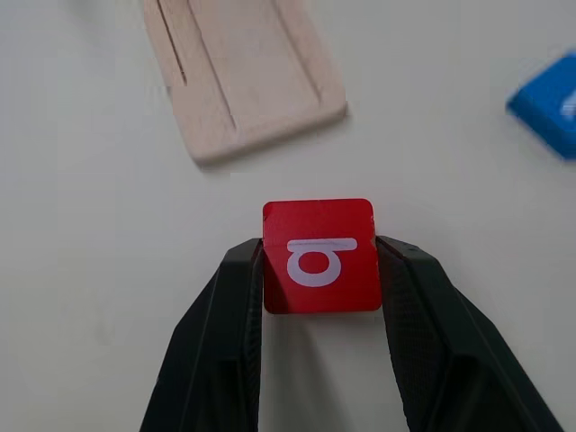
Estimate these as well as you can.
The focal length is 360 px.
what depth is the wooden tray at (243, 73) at 14 cm
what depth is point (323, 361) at 11 cm
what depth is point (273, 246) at 10 cm
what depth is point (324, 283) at 9 cm
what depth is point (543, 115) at 12 cm
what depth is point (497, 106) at 13 cm
